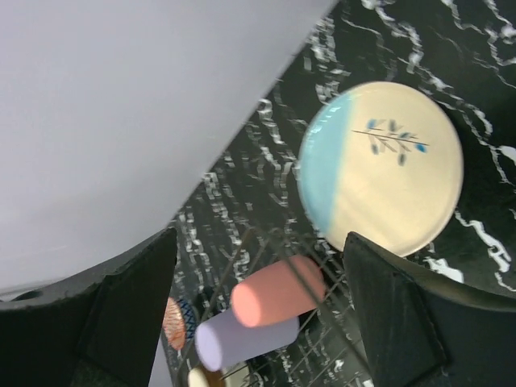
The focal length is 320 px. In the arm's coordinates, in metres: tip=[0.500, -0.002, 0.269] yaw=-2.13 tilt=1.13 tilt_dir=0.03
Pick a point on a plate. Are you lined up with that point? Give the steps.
Plate: pixel (380, 153)
Where the gripper would land, going straight down: (452, 211)
Gap right in the image ~ -0.076 m
Gap up in the image ~ 0.063 m
Image right, in the arm's axes = (cos(yaw), sin(yaw)) = (cos(-2.13), sin(-2.13)) = (-0.531, -0.848)
Image up, in the arm's axes = (-sin(yaw), cos(yaw)) = (0.848, -0.531)
Move = gap right * image right + gap up * image up = -0.076 * (-0.531, -0.848) + 0.063 * (0.848, -0.531) = (0.094, 0.031) m
Target = tip + move = (0.500, -0.002) + (0.094, 0.031) = (0.594, 0.029) m
Length of the move = sqrt(0.094**2 + 0.031**2) = 0.099 m
Lined up (within 0.02 m)? 0.099 >= 0.02, so no
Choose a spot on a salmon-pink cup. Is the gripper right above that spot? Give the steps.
Salmon-pink cup: pixel (271, 296)
Where the gripper would land, going straight down: (452, 211)
Gap right in the image ~ -0.154 m
Gap up in the image ~ -0.100 m
Image right, in the arm's axes = (cos(yaw), sin(yaw)) = (cos(-2.13), sin(-2.13)) = (-0.531, -0.848)
Image up, in the arm's axes = (-sin(yaw), cos(yaw)) = (0.848, -0.531)
Move = gap right * image right + gap up * image up = -0.154 * (-0.531, -0.848) + (-0.100) * (0.848, -0.531) = (-0.003, 0.184) m
Target = tip + move = (0.500, -0.002) + (-0.003, 0.184) = (0.497, 0.182) m
Length of the move = sqrt((-0.003)**2 + 0.184**2) = 0.184 m
Lined up (within 0.02 m)? 0.184 >= 0.02, so no
